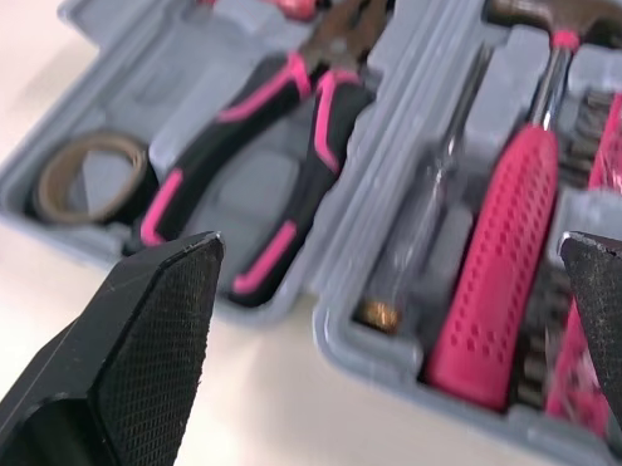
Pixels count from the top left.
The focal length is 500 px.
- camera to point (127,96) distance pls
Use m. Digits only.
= 0.208
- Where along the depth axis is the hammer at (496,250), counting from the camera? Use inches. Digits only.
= 6.2
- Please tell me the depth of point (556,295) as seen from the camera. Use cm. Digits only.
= 15.2
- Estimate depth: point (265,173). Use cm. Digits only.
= 18.4
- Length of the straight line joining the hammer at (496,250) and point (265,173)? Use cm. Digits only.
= 8.6
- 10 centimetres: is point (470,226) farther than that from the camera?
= yes
